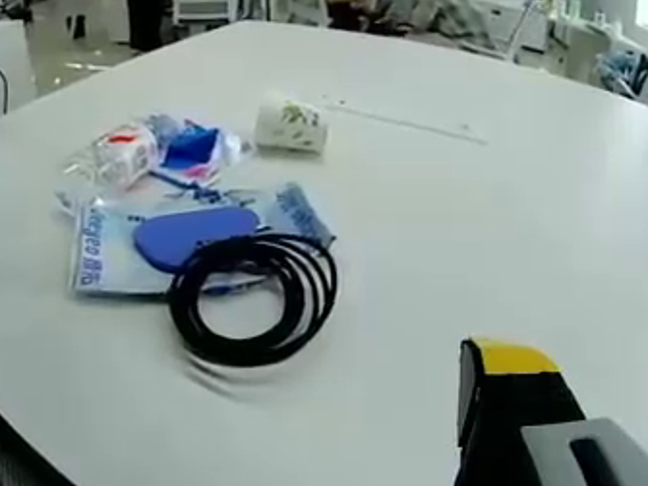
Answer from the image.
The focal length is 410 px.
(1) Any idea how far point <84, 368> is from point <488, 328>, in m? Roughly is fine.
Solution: 0.29
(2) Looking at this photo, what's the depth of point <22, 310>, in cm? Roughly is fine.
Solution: 25
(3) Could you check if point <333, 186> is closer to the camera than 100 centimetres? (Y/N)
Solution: Y.
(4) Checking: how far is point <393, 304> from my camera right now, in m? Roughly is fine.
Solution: 0.32
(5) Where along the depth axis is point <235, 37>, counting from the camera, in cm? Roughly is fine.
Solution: 97
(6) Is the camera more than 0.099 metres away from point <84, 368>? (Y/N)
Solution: Y.
